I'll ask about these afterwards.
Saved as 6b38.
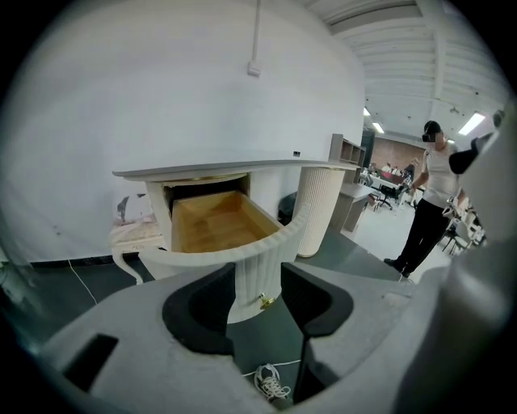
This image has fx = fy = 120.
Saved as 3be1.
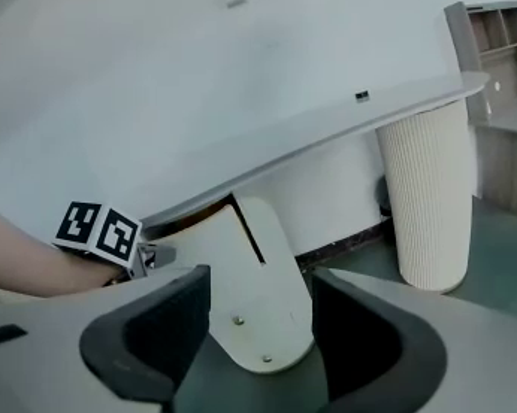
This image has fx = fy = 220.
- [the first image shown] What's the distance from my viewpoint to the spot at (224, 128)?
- around 27.3 inches
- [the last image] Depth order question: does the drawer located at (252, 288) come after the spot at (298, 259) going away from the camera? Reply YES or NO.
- NO
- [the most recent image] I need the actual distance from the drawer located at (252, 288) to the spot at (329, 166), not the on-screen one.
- around 27.0 inches
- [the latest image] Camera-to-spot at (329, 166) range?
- around 40.7 inches
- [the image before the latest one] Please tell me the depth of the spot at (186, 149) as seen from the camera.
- around 25.2 inches
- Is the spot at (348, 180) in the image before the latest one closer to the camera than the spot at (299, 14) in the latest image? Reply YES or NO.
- NO
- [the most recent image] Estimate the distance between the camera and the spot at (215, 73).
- around 32.5 inches
